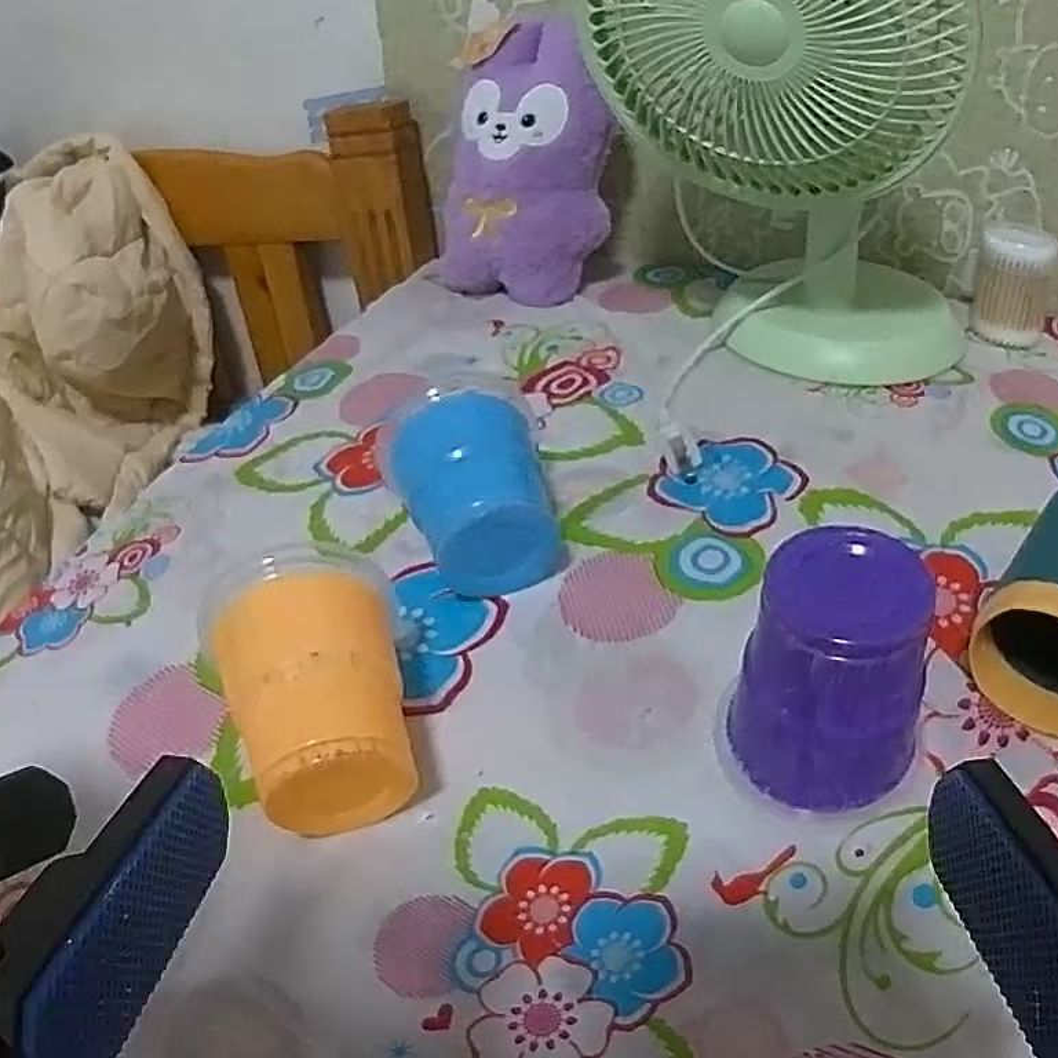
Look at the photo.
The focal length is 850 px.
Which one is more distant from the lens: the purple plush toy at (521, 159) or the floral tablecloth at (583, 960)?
I'd go with the purple plush toy.
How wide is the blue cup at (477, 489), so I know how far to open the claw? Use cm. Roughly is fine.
It's about 6 centimetres across.
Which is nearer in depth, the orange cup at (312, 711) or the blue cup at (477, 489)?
The orange cup, it seems.
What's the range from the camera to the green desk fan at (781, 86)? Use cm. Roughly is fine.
The camera is 37 centimetres from the green desk fan at (781, 86).
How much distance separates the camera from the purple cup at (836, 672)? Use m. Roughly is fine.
0.23 metres or so.
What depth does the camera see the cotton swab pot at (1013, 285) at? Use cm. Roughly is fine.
I'd say 50 centimetres.
